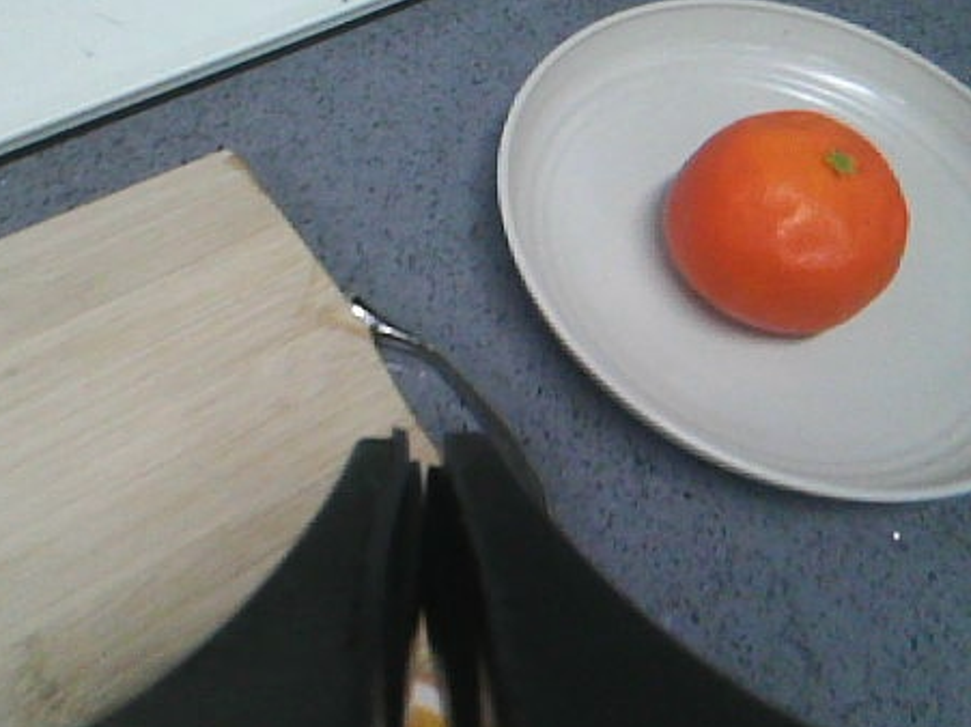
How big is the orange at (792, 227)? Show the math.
Physical size: about 6.8 cm
Edges: (706, 141), (868, 302)
Size in pixels = sqrt((868 - 706)^2 + (302 - 141)^2) = 228 px
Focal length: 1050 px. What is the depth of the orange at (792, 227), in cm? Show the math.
Depth = focal length * physical size / size in pixels = 1050 * 6.8 / 228 = 31.3 cm
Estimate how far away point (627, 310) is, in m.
0.34
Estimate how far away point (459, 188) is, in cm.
36.4
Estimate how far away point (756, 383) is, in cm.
33.4
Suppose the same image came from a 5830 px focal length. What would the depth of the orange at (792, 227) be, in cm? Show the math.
Depth = focal length * physical size / size in pixels = 5830 * 6.8 / 228 = 173.9 cm
